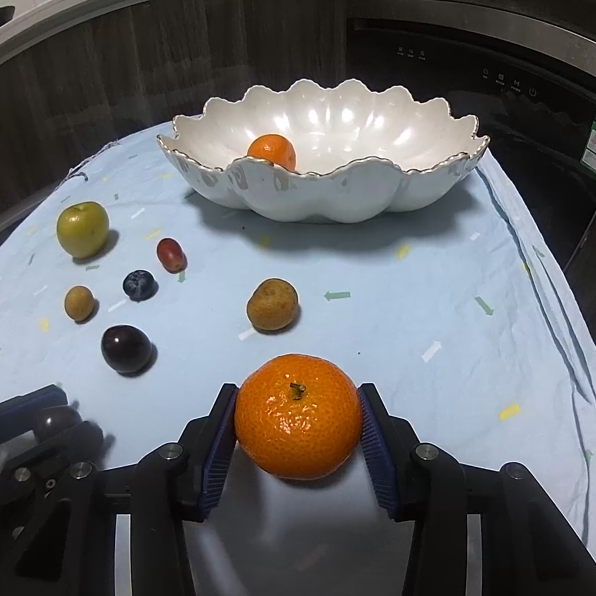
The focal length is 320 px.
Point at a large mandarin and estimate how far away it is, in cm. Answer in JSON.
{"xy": [297, 417], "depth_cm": 9.1}
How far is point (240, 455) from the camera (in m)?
0.12
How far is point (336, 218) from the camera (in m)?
0.20
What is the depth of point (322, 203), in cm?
17.8
